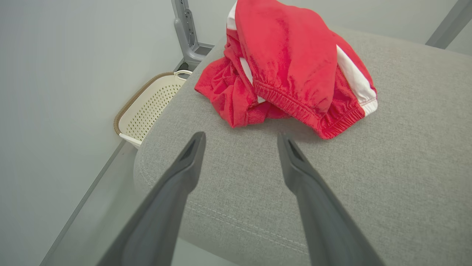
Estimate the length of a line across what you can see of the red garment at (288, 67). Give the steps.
Actual span ≈ 21.6 cm
Endpoints: (219, 59), (371, 78)
Span in the image = √((371 - 219)² + (78 - 59)²) = 153 px
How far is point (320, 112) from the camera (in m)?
0.207
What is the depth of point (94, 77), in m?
0.453
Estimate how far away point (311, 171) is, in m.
0.077
